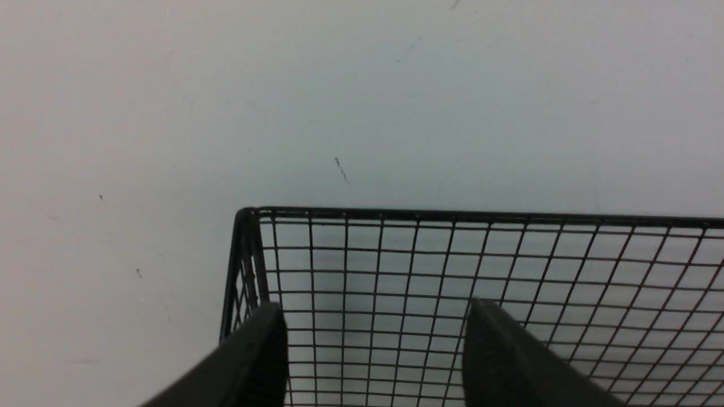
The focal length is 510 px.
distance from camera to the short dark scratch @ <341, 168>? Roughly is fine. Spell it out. Twenty-four centimetres.
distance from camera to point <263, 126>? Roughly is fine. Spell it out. Twenty-three centimetres.
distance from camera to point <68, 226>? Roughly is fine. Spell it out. Twenty-six centimetres.
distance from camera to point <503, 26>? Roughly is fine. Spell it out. Twenty centimetres.
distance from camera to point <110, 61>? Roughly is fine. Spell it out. Twenty-two centimetres.
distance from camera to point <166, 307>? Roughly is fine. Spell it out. Twenty-eight centimetres.
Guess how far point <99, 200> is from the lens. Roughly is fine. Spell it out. Twenty-five centimetres.
